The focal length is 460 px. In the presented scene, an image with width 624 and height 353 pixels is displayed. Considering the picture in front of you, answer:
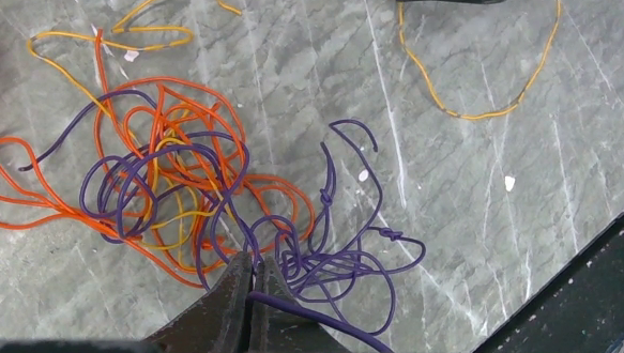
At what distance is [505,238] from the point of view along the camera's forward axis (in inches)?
12.14

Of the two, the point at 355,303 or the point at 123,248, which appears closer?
the point at 123,248

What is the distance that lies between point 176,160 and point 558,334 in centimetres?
27.6

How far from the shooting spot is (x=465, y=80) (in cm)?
30.8

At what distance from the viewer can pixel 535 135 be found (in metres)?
0.325

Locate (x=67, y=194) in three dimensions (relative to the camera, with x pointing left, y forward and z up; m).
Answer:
(0.118, 0.215, -0.008)

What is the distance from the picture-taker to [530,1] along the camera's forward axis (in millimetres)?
333

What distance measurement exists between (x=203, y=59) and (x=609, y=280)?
31.5cm

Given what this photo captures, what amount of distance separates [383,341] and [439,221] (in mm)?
81

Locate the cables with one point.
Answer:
(187,196)

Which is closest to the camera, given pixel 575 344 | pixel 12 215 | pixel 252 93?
pixel 12 215

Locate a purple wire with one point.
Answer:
[329,321]

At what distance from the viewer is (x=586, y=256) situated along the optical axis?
0.341 m

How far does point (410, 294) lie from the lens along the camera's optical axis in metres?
0.279

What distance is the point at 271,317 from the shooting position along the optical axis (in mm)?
91

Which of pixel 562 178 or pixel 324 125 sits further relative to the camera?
pixel 562 178

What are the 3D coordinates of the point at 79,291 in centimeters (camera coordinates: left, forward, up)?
(11.3, 21.3, -5.6)

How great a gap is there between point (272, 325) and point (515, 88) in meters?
0.289

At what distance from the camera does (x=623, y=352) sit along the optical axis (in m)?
0.331
